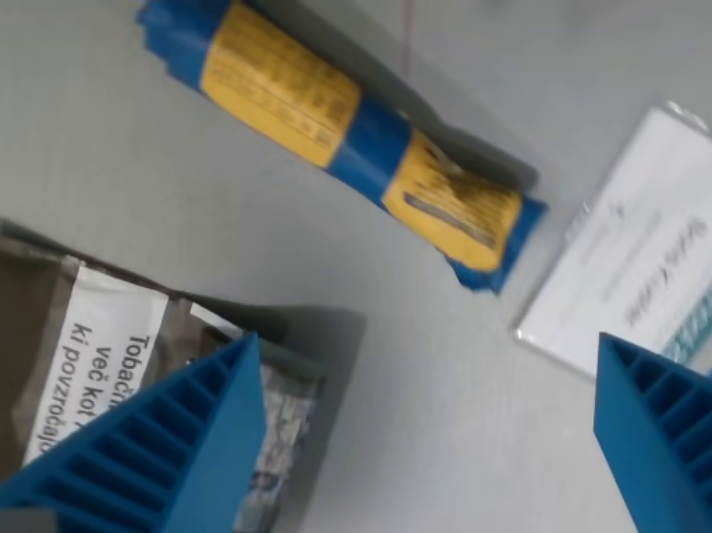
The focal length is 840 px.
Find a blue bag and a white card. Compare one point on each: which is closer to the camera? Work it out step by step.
Blue bag: pixel (347, 144), depth ≈ 28.5 cm
White card: pixel (665, 248), depth ≈ 33.5 cm
Comparison: 28.5 < 33.5
Closer: blue bag
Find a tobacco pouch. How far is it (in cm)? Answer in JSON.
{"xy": [102, 361], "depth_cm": 35.0}
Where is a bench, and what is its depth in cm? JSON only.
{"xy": [442, 473], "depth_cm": 37.8}
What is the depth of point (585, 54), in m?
0.306
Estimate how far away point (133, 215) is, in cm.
32.9
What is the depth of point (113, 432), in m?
0.112
